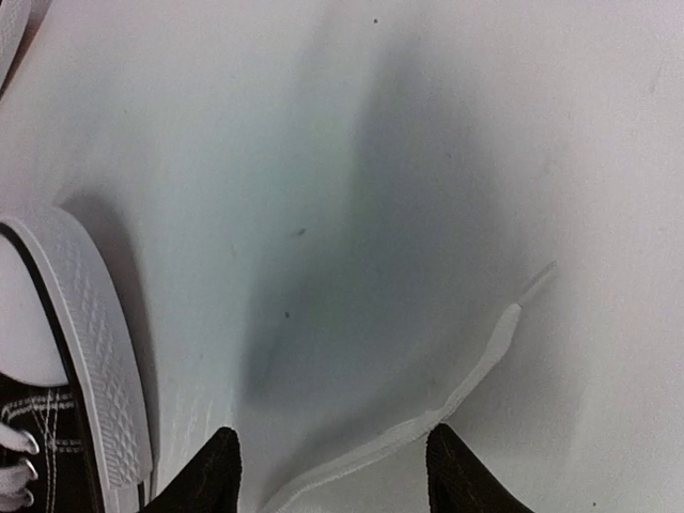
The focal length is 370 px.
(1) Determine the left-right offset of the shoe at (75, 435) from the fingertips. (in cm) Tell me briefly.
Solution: The side-to-side move that centers the gripper on the shoe at (75, 435) is 8.1 centimeters left.
